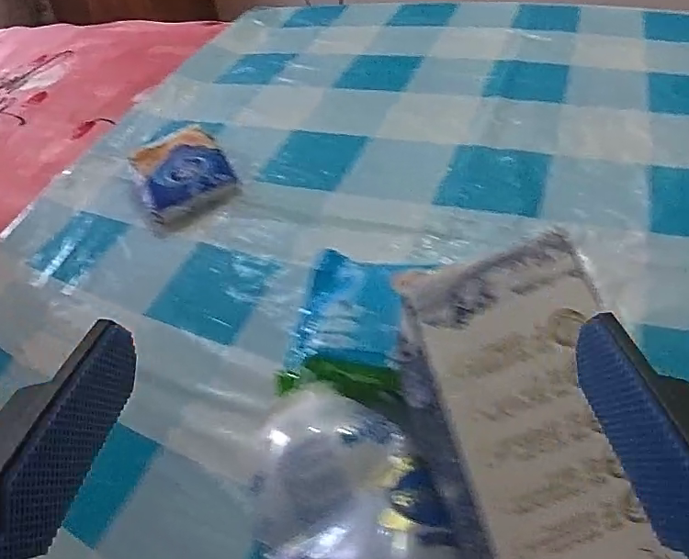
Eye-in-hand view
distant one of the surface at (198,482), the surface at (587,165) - The surface at (587,165)
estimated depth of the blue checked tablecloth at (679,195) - 0.26 m
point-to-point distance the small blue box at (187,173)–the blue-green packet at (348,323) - 0.17 m
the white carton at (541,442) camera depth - 0.15 m
